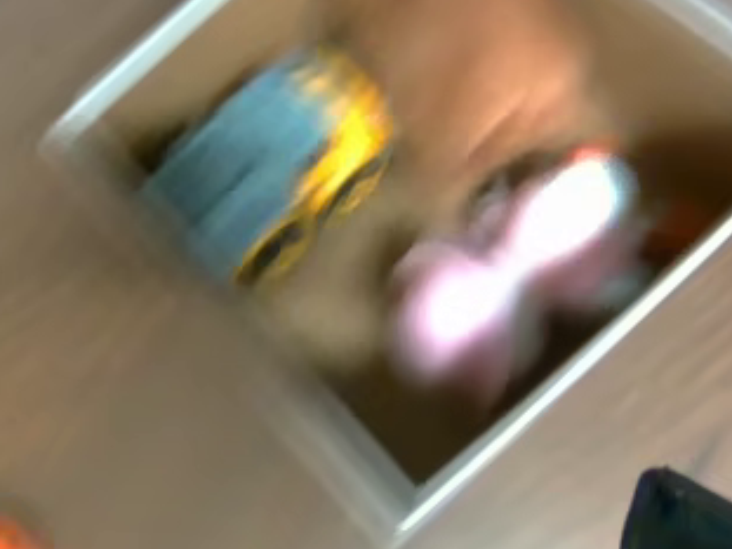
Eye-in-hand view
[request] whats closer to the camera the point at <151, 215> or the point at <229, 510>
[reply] the point at <151, 215>
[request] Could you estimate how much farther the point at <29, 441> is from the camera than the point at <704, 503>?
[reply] 10.0 inches
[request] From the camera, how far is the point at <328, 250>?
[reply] 14.0 inches
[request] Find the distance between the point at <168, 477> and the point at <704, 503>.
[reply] 11.3 inches
